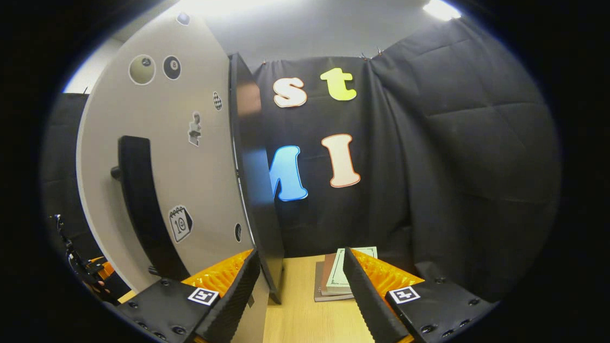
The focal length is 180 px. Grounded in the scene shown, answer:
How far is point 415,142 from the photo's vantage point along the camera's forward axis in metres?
0.659

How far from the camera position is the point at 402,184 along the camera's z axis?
736 mm

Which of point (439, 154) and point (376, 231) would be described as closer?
point (439, 154)

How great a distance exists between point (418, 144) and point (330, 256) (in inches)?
26.58

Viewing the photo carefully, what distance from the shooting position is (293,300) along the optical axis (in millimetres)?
434

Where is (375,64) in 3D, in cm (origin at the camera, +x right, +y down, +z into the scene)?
(44.8, -77.2, 82.4)

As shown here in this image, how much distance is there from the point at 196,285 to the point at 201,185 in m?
0.176

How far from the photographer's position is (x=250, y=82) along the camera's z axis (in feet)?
1.619

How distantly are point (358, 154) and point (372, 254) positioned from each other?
1.771 feet

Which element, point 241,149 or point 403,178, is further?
point 403,178

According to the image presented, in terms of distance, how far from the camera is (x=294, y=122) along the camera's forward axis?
85.4 centimetres

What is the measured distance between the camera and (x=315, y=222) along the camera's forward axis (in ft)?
2.683

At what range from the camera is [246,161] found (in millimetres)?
384

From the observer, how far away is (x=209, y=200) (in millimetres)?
230

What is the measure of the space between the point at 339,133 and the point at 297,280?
0.790 metres

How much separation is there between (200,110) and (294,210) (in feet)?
2.256

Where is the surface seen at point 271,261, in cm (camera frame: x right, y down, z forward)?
(-9.3, 28.7, 42.1)

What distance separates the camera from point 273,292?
1.258ft

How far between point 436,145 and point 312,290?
2.626 ft

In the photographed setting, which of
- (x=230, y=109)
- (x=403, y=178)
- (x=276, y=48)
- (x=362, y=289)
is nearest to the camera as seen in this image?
(x=362, y=289)

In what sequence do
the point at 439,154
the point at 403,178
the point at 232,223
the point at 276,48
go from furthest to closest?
the point at 276,48
the point at 403,178
the point at 439,154
the point at 232,223

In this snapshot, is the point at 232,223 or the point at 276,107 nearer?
the point at 232,223

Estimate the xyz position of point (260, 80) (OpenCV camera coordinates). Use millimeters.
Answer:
(-260, -617, 872)
